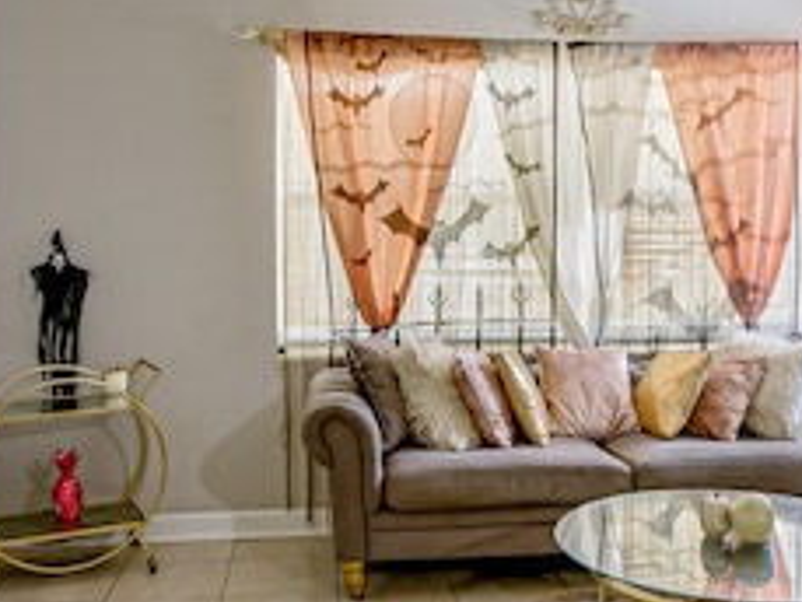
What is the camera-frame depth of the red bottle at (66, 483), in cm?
392.8
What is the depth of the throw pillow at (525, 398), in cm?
403.9
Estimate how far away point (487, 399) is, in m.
3.982
